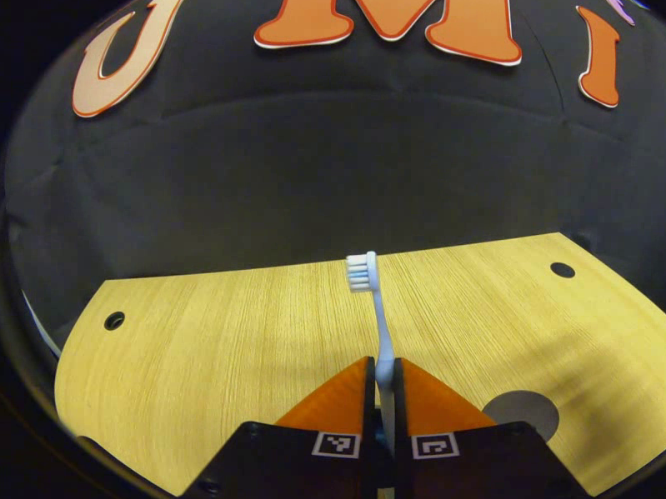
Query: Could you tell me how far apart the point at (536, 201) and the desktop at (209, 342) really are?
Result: 25.4 in
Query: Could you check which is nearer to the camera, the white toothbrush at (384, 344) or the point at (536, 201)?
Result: The white toothbrush at (384, 344)
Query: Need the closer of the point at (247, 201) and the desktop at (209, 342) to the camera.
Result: The desktop at (209, 342)
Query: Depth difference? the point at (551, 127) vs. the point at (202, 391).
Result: 2.1 in
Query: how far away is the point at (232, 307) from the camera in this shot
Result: 15.6 in
